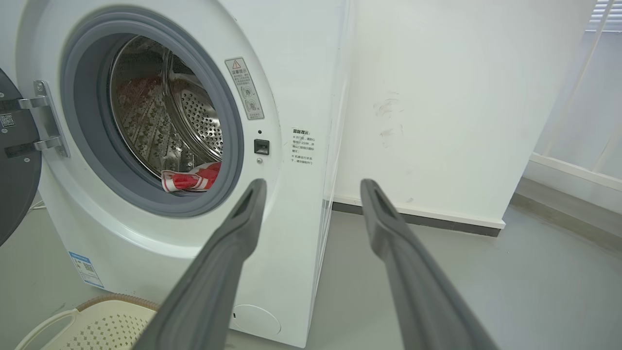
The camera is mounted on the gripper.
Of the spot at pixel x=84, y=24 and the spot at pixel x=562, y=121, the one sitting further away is the spot at pixel x=562, y=121.
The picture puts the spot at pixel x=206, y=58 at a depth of 0.318 m.
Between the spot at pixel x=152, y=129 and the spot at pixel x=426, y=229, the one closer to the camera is the spot at pixel x=152, y=129.
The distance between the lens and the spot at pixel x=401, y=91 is 0.830 m.
